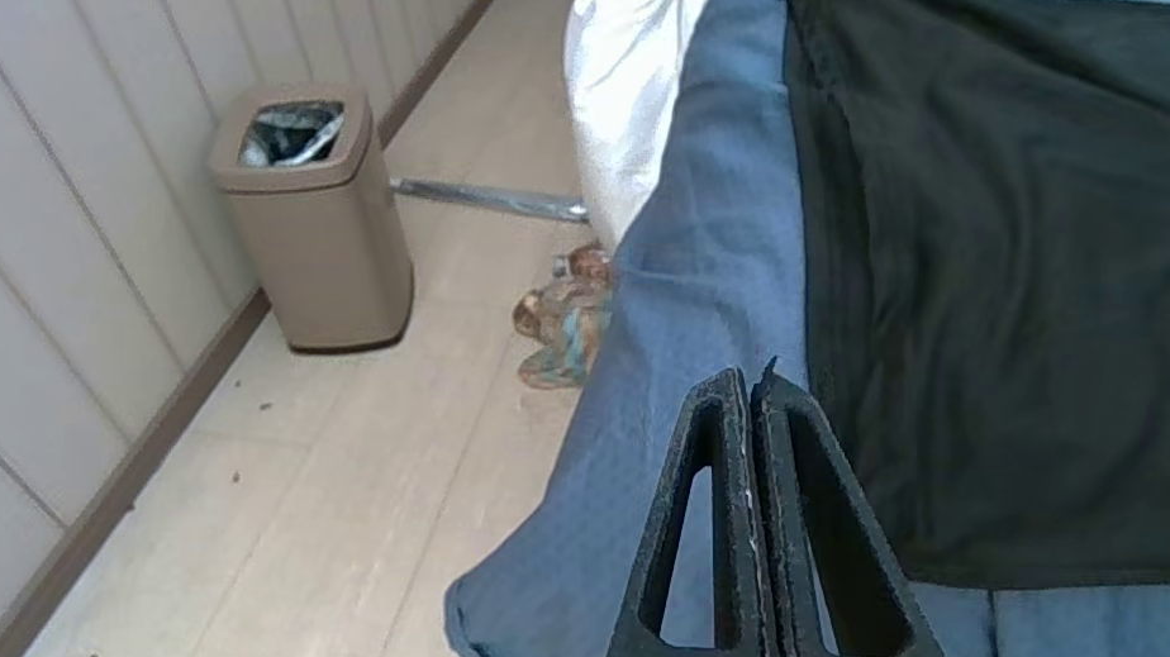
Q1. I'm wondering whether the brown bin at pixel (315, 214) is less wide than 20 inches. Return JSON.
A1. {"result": true}

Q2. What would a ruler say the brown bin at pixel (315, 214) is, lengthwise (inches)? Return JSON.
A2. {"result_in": 15.0}

